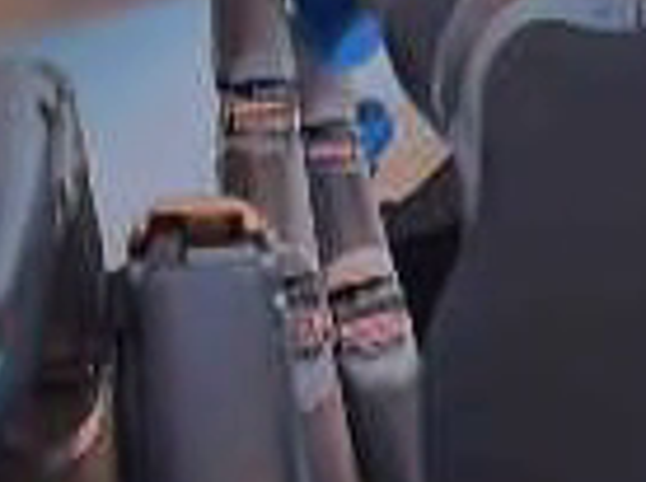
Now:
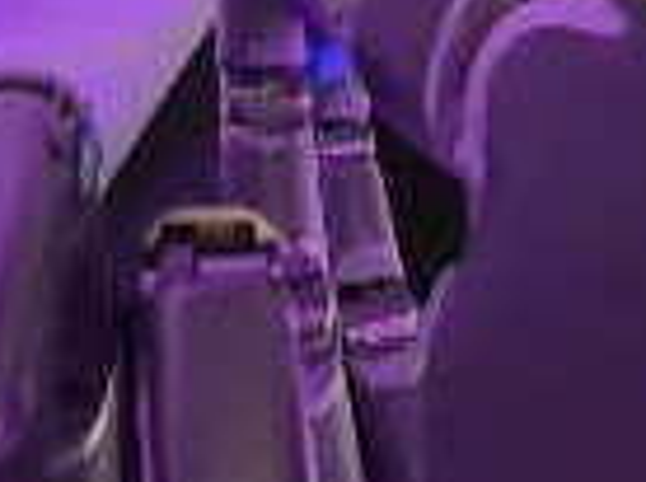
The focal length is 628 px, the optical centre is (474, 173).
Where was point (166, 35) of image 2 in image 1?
out of view
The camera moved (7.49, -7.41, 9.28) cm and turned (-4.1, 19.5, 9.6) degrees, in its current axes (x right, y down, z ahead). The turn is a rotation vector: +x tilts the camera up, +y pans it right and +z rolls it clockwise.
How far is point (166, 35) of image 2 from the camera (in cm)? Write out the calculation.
Same point in image 1: out of view, so can't triangulate
Depth ≈ 22.5 cm
